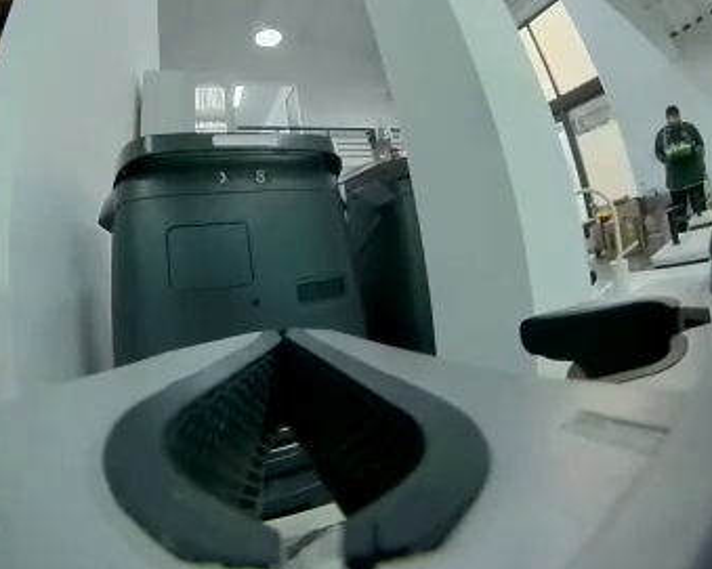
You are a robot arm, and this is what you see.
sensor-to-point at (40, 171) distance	1.3 ft
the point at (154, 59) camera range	5.8 ft
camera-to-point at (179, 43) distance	12.1 ft
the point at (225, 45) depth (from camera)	13.4 ft
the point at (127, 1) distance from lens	2.5 ft
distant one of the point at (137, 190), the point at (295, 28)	the point at (295, 28)
